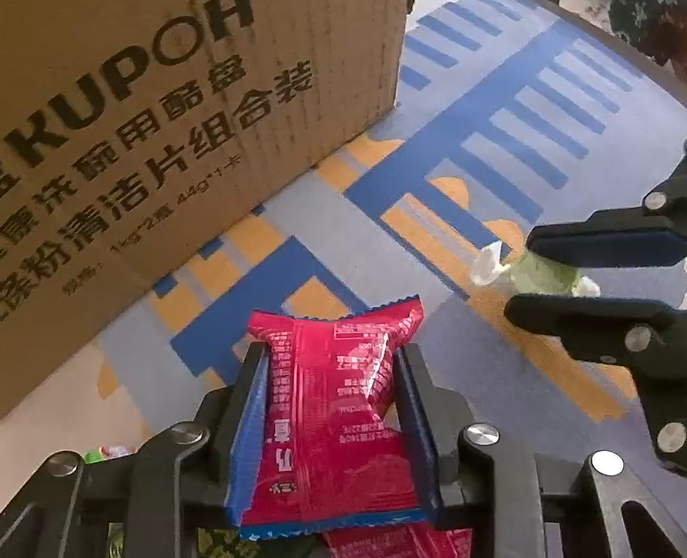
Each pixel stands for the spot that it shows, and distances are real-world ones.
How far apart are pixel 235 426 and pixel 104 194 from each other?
0.07 m

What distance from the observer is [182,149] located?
0.11 meters

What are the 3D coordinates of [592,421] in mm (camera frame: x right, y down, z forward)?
(88, 52, 127)

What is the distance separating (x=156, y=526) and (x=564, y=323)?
0.11 meters

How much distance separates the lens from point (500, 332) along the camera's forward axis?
5.54 inches

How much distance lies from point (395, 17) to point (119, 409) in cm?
17.0

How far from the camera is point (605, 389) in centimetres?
13.0

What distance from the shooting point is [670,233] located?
3.68 inches

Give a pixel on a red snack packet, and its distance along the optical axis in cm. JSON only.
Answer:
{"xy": [334, 413], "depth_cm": 9.9}

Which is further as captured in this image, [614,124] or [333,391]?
[614,124]

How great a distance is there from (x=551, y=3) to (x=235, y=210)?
0.791 feet

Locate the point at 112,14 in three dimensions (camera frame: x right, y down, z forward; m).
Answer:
(-0.045, -0.051, 0.062)

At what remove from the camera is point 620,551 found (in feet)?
0.15

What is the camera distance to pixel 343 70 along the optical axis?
0.13 meters

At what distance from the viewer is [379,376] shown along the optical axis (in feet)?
0.35

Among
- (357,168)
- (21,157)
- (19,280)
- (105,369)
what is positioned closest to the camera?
(21,157)

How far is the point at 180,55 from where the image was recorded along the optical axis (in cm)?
8.2

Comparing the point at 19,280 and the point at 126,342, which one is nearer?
the point at 19,280
